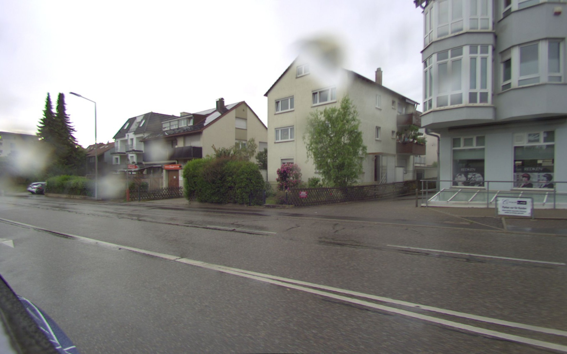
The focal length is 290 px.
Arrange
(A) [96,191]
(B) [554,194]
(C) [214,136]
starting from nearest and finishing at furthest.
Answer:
1. (B) [554,194]
2. (A) [96,191]
3. (C) [214,136]

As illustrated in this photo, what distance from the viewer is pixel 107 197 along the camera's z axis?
24.9 m

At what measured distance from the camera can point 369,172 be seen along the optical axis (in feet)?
82.7

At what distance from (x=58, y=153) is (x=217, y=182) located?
172ft

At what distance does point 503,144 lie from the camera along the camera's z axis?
511 inches

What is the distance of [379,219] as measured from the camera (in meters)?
10.3

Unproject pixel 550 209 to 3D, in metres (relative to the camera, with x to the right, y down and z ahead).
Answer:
(9.64, 1.14, 10.45)

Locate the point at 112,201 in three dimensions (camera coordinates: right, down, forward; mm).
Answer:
(-13773, 2008, 24422)

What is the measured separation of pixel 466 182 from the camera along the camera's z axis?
46.4 ft

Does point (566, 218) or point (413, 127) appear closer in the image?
point (566, 218)

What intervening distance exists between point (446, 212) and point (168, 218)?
11.0m

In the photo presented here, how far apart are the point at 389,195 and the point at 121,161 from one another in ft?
151

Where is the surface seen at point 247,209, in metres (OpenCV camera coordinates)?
(-1.58, 1.62, 14.76)

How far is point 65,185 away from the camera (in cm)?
2915

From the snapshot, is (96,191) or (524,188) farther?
(96,191)

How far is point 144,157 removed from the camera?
40.8 m

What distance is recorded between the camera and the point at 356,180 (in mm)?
18457

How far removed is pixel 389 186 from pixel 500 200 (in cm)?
1006

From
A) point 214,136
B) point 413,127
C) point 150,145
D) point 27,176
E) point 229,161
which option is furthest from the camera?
point 27,176

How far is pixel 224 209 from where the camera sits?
16.8 m

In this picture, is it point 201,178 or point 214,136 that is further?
point 214,136

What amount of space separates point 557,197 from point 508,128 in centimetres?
326

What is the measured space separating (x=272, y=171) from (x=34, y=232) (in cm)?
2062
